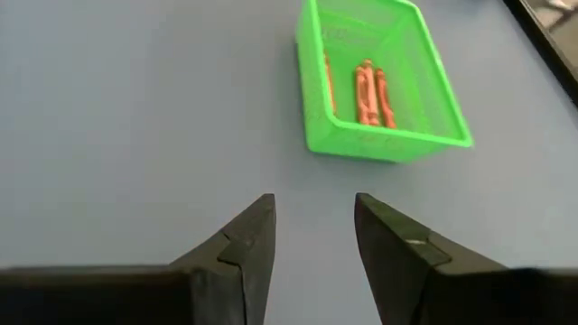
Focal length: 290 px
(1) Is the point at (x=263, y=278) nearer the camera than the point at (x=41, y=210) is? Yes or no?
Solution: yes
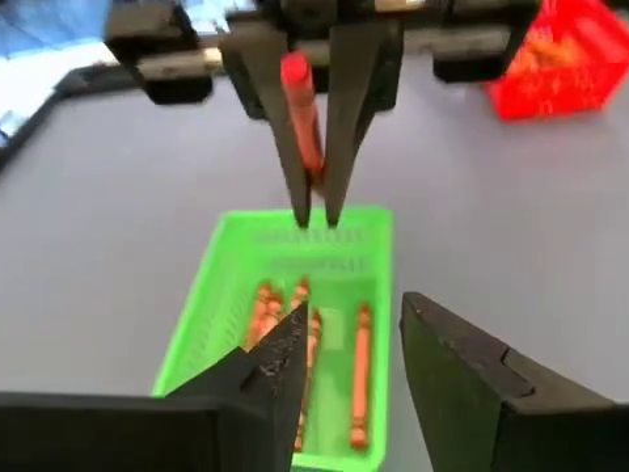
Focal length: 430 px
(2) Is the point at (x=8, y=29) nearer the camera than the point at (x=362, y=45) is? Yes or no?
Solution: no
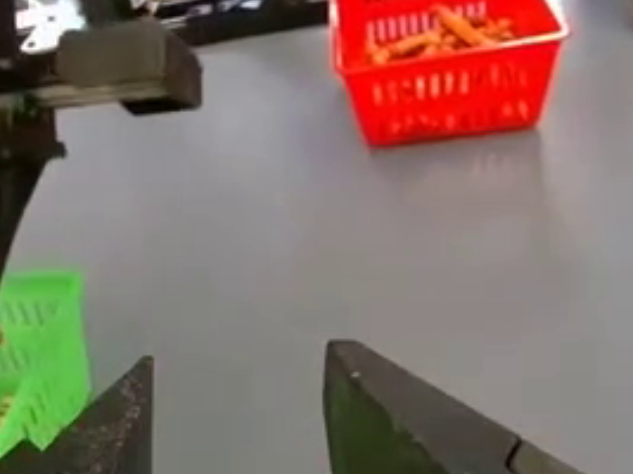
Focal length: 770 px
(3) Is the point at (x=264, y=105) nearer the camera than the point at (x=110, y=242) is? Yes or no?
Solution: no
